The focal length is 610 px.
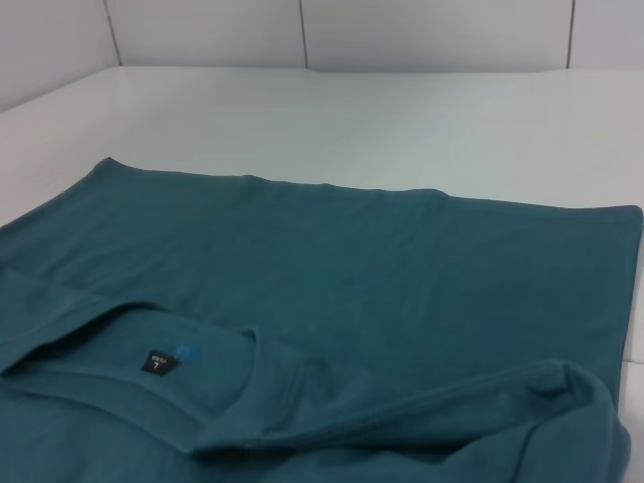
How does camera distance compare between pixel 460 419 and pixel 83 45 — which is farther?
pixel 83 45

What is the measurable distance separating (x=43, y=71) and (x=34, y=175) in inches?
15.26

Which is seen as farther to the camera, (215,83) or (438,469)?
(215,83)

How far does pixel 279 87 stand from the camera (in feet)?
2.962

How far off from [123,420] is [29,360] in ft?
0.283

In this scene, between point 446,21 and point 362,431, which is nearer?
point 362,431

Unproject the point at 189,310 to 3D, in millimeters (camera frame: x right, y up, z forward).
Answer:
(-97, -47, 426)

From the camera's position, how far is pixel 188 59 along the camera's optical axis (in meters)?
1.060

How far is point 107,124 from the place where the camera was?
826 mm

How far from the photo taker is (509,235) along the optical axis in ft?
1.540

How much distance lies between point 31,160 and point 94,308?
41.4cm

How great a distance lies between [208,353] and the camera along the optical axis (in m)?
0.350

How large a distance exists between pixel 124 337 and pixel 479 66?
0.675m

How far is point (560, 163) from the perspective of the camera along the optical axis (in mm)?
578

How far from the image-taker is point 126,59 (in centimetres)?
111.5

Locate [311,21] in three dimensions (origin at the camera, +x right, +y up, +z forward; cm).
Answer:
(-2.6, 33.8, 93.3)

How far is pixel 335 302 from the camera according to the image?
417 millimetres
